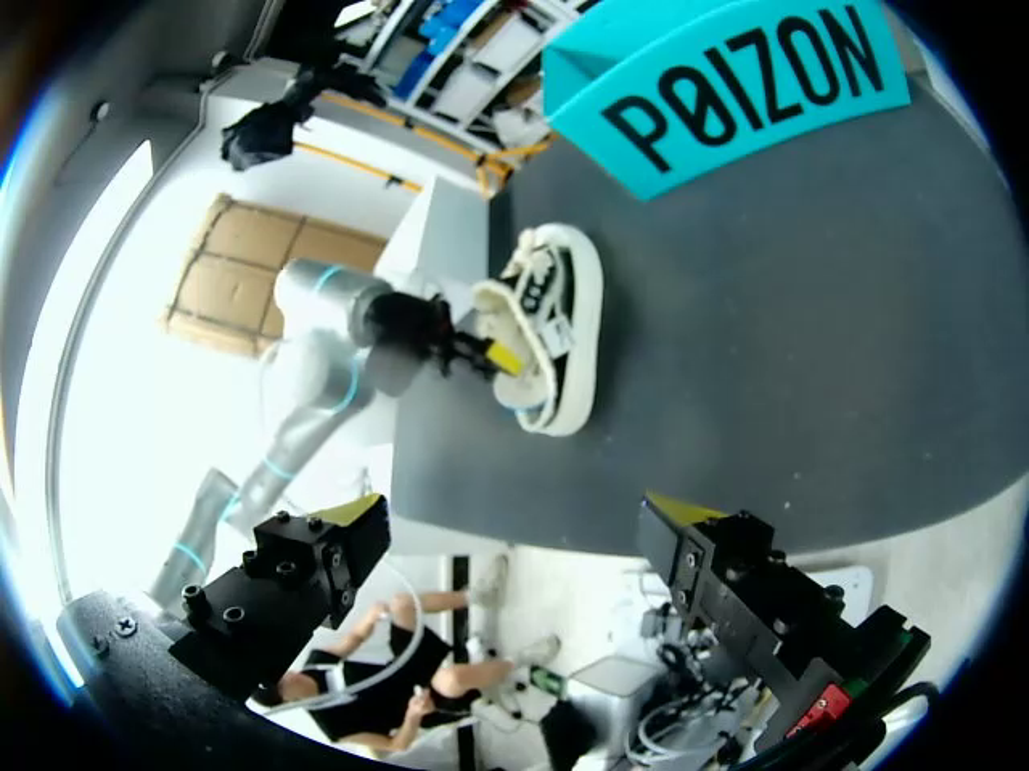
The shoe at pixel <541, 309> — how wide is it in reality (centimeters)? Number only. 13.5
